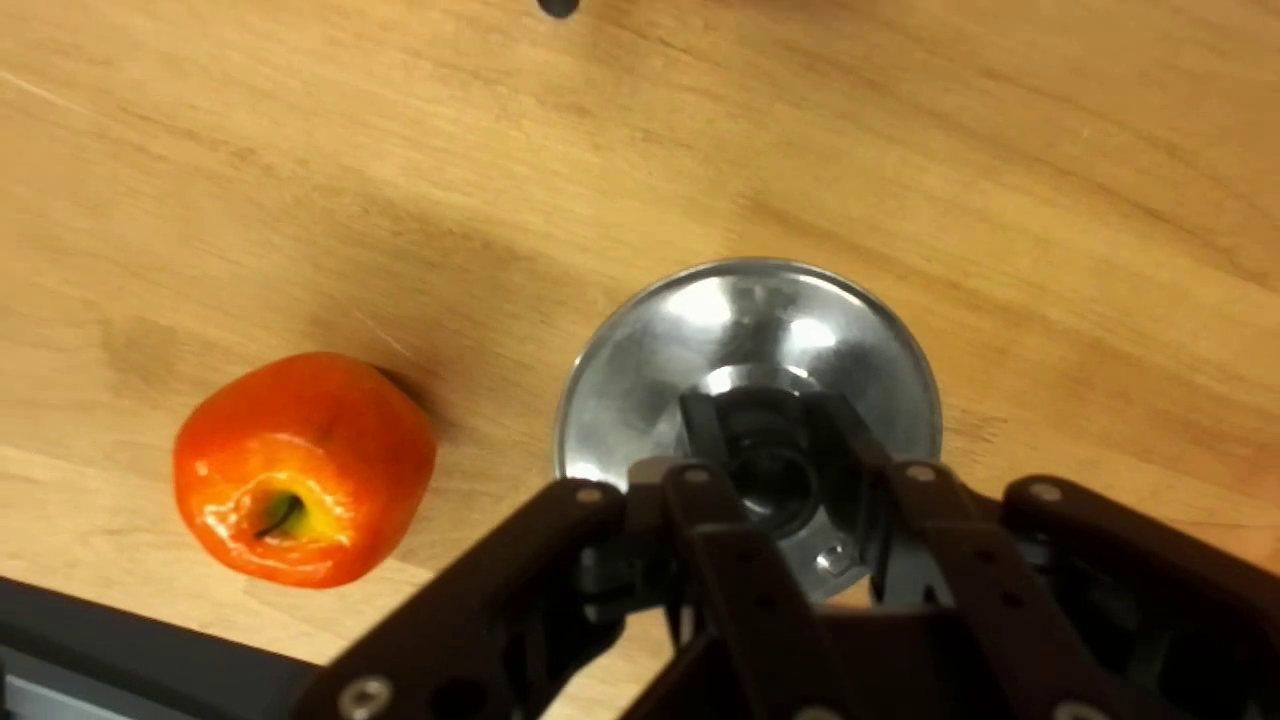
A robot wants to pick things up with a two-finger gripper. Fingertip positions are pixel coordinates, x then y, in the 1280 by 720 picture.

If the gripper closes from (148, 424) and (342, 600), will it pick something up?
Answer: No

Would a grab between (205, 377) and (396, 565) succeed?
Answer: Yes

